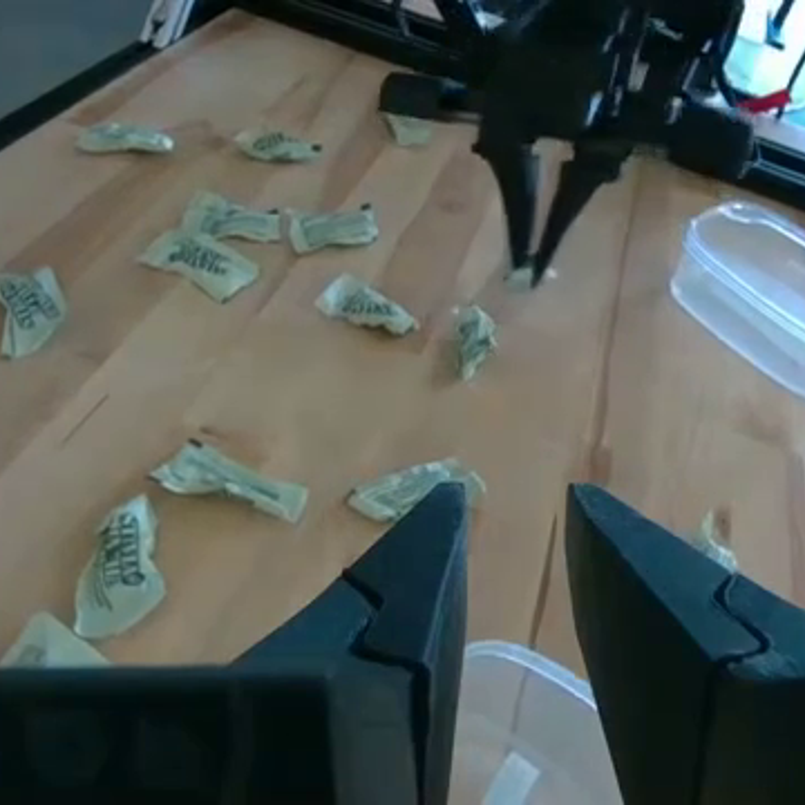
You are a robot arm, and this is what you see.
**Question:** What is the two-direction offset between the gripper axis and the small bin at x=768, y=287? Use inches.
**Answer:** right: 7.1 / down: 1.6

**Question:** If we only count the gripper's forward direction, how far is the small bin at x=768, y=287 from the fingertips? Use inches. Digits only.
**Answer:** 14.1

